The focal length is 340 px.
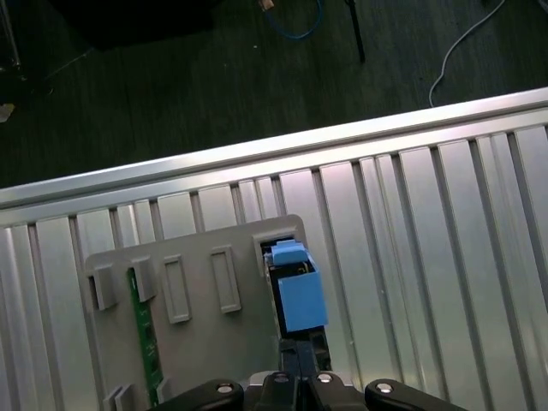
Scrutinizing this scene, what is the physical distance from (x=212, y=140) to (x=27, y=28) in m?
0.742

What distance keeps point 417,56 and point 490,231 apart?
3.475ft

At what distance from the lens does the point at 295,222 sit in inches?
12.54

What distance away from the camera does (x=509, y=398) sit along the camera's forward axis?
319mm

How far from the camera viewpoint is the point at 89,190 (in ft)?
1.072

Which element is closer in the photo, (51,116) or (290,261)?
(290,261)

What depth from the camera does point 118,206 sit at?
32.2 cm

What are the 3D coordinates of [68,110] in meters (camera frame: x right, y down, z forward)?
(-0.697, -0.338, 1.137)

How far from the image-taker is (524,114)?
335mm

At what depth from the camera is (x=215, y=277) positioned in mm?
309

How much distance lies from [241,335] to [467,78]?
1.256 metres

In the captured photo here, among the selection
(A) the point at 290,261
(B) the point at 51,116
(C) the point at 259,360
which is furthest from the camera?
(B) the point at 51,116

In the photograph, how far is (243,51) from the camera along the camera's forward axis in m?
1.159

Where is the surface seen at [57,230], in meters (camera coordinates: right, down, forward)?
(-0.206, 0.020, 0.319)

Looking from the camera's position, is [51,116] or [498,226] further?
[51,116]

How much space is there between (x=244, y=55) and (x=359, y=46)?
0.398m

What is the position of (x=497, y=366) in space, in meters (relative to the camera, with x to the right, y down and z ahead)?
(0.213, 0.150, 0.321)

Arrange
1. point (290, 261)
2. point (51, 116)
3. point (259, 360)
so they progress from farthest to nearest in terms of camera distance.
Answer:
point (51, 116)
point (259, 360)
point (290, 261)

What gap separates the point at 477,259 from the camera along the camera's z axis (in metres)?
0.326

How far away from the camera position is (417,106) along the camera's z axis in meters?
1.158

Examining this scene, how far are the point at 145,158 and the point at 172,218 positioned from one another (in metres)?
0.885

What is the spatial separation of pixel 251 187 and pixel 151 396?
202 millimetres

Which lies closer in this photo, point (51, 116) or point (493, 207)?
point (493, 207)
